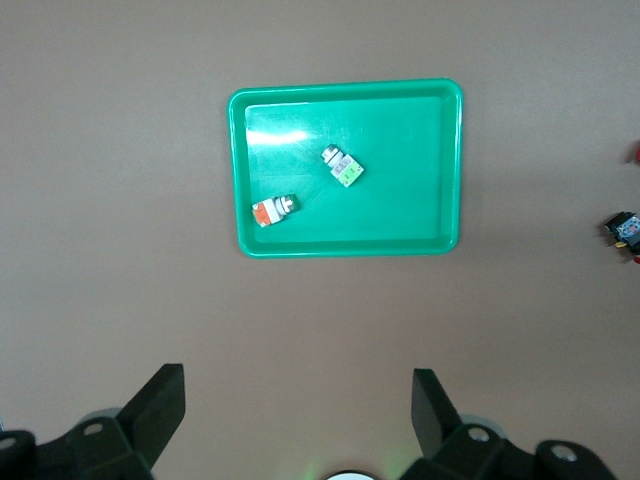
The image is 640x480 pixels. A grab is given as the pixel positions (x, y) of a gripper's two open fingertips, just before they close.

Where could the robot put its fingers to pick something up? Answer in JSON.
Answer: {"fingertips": [[327, 178], [353, 149]]}

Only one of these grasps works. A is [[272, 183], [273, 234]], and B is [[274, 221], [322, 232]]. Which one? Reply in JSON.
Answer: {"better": "A", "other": "finger_hits_object"}

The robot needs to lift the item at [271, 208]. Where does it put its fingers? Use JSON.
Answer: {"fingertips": [[269, 191], [283, 224]]}

